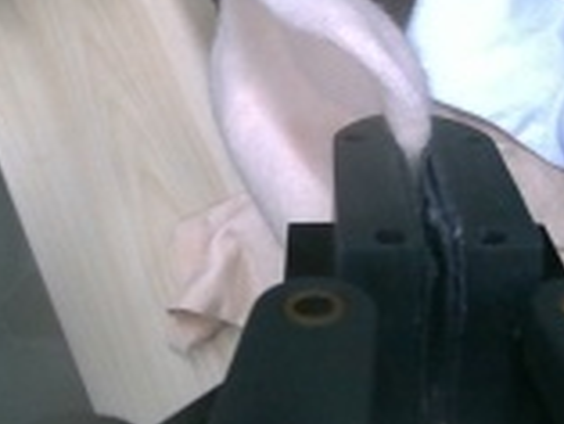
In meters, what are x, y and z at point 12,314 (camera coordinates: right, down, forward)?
(-0.175, 0.066, 0.533)

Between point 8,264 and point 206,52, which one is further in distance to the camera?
point 8,264

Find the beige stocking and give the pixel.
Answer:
(303,80)

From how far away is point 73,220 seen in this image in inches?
16.65

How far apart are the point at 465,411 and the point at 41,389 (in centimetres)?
47.0

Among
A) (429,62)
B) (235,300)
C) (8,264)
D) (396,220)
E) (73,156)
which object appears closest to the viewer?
(396,220)

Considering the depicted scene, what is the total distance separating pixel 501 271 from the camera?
0.261 ft

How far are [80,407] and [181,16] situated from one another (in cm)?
25.0

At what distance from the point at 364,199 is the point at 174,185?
0.33m

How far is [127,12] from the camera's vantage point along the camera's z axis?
0.43 m

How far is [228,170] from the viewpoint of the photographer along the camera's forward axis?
408mm

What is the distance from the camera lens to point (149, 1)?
0.43 metres

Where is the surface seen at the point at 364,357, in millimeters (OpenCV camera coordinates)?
(7, 12, 66)

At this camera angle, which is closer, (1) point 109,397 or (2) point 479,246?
(2) point 479,246

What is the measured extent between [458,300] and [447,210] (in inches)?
0.45

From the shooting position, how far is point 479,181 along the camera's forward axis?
0.09 meters

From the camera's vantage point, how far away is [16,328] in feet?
1.74

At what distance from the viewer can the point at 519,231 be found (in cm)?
8.2
